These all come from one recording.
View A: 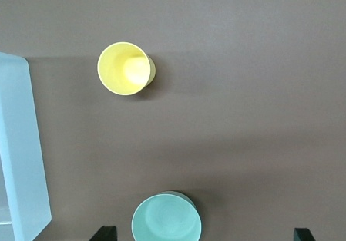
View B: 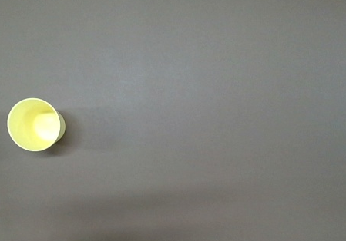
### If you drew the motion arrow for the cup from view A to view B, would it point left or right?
Left.

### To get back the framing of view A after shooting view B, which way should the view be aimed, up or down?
Down.

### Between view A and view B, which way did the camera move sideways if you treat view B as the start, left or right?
Left.

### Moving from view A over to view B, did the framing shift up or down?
Up.

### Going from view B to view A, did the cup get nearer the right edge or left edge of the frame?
Right edge.

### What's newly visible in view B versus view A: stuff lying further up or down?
Up.

